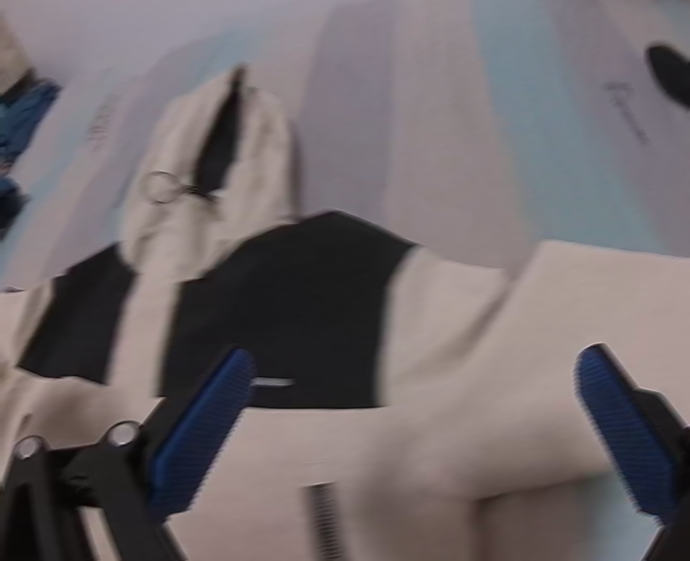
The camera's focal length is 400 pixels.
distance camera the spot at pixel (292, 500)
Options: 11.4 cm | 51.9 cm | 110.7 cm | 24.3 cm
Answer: 24.3 cm
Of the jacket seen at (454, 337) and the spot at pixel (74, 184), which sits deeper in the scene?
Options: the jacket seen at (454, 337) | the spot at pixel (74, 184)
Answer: the spot at pixel (74, 184)
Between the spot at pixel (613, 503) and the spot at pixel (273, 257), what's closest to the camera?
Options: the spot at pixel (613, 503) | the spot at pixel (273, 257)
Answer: the spot at pixel (613, 503)
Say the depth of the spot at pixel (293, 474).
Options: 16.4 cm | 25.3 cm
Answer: 25.3 cm
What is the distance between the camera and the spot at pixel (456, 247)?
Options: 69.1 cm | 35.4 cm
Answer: 35.4 cm
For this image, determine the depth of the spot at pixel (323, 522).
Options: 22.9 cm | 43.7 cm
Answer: 22.9 cm
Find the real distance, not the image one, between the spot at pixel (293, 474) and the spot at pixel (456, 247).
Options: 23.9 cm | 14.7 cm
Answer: 23.9 cm
